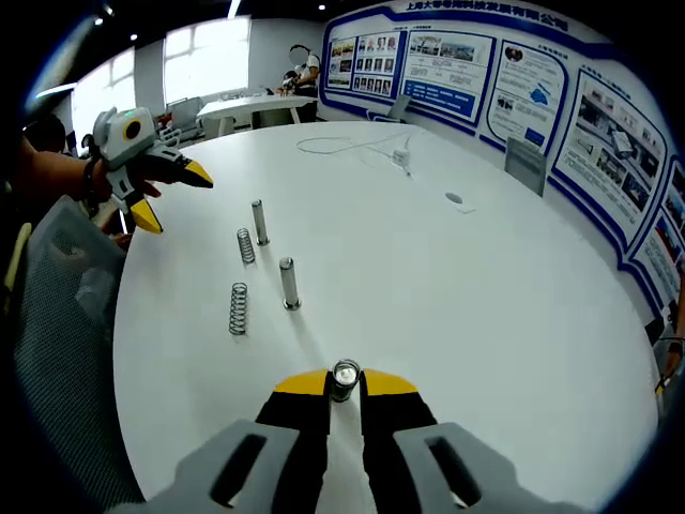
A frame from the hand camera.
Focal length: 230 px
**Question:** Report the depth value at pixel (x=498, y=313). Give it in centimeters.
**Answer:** 22.5cm

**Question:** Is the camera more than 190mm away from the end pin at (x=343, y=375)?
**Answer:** No

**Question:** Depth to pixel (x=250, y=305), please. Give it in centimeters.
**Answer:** 20.5cm

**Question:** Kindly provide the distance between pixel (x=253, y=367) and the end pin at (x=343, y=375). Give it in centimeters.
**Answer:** 9.1cm

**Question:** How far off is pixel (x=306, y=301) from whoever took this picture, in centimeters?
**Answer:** 21.6cm

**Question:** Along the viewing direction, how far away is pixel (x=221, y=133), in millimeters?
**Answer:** 1578mm

